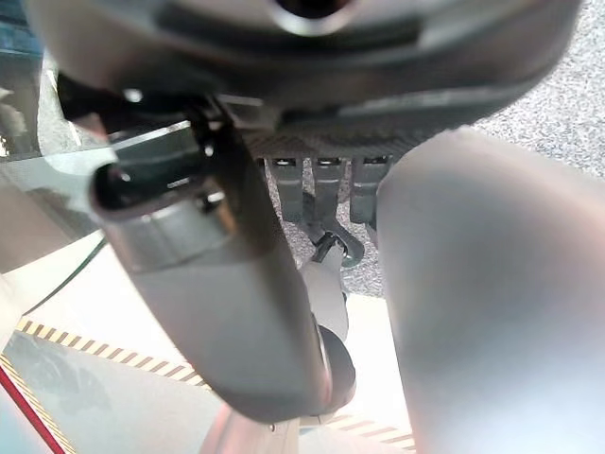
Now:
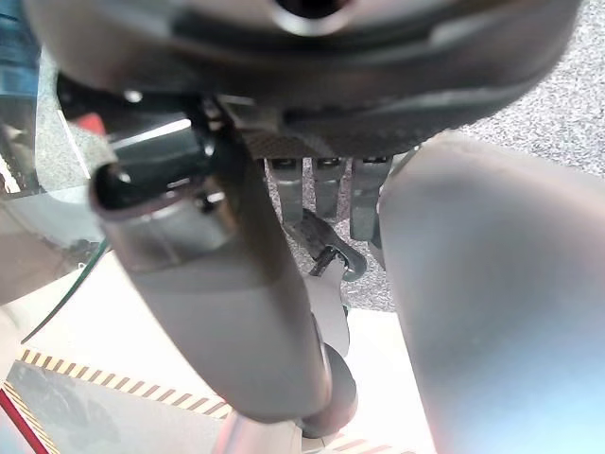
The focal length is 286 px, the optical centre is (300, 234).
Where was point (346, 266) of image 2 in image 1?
[345, 252]
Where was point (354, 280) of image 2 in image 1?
[351, 266]
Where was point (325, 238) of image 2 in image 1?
[326, 223]
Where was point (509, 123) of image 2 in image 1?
[516, 121]
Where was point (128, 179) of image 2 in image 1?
on the gripper
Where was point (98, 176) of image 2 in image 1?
on the gripper
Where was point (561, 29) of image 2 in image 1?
on the gripper
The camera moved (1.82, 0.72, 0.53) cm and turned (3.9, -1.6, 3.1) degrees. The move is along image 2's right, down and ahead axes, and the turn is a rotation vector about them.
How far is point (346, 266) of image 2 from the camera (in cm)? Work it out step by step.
In image 1: (345, 252)
Lens distortion: small
With the camera's turn undone = (345, 252) rotated by (-3.9, 1.6, -3.1) degrees = (355, 269)
Shift in x = 355 - 346 = 9 px, too small to triangulate
Depth ≈ 62.5 cm
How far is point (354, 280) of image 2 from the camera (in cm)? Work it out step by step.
In image 1: (351, 266)
Lens distortion: small
With the camera's turn undone = (351, 266) rotated by (-3.9, 1.6, -3.1) degrees = (362, 283)
Shift in x = 362 - 354 = 8 px, too small to triangulate
Depth ≈ 65.5 cm
